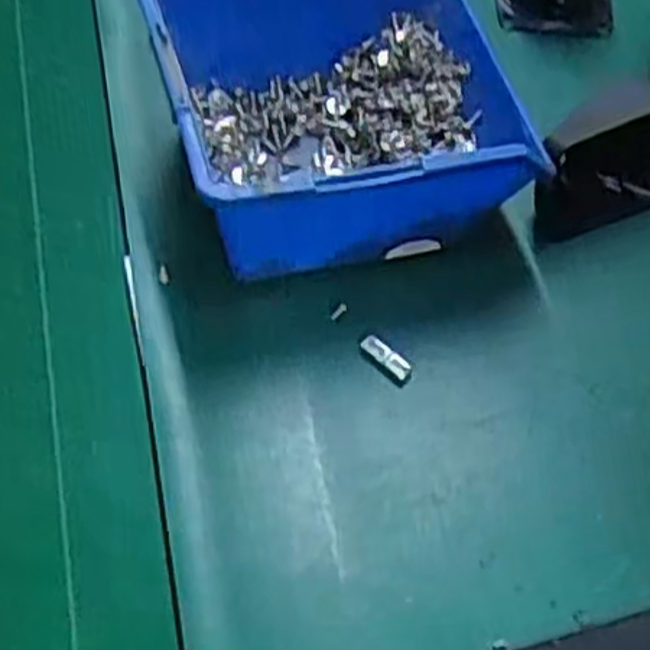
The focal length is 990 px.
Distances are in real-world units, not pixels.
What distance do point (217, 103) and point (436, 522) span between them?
0.18m

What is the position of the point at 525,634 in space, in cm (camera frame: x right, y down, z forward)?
(6.0, 9.4, 28.9)

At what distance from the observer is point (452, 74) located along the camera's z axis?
370mm

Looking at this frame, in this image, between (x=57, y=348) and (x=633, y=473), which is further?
(x=57, y=348)

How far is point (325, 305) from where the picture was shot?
353mm

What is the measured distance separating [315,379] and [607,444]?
101 millimetres

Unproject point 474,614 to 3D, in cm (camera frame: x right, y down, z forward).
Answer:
(4.5, 8.8, 29.2)

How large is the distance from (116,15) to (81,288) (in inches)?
4.50

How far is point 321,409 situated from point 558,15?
216mm

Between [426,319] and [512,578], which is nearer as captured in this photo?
[512,578]

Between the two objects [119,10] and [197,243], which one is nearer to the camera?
[197,243]

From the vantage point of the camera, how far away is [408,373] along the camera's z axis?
1.101 ft

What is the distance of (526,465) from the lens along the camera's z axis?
12.67 inches

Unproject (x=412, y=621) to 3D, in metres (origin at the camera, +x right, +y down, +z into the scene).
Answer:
(0.026, 0.089, 0.291)

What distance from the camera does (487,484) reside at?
31.8 cm

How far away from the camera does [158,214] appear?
353 mm

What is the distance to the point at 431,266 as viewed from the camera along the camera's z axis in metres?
0.36

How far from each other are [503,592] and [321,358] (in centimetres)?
10.1

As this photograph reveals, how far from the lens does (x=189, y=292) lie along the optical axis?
349 mm

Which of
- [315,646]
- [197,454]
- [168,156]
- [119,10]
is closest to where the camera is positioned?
[315,646]

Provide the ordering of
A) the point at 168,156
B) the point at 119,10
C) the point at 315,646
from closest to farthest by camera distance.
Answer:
the point at 315,646 → the point at 168,156 → the point at 119,10

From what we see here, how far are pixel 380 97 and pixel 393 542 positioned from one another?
0.557 ft

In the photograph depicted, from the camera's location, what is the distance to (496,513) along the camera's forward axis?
313 millimetres
